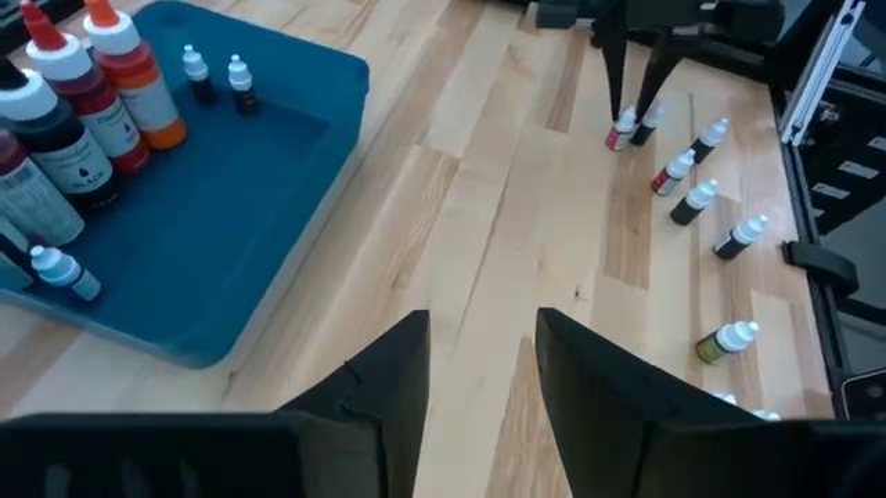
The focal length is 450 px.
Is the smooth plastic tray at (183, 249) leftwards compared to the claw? Yes
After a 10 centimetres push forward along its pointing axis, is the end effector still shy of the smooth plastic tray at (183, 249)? Yes
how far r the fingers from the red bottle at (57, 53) 31.1 centimetres
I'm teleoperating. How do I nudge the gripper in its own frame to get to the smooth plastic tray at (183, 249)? Left by 19.5 centimetres; down by 4.9 centimetres; forward by 19.7 centimetres
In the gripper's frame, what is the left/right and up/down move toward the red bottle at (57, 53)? Left by 23.7 centimetres; up by 7.7 centimetres
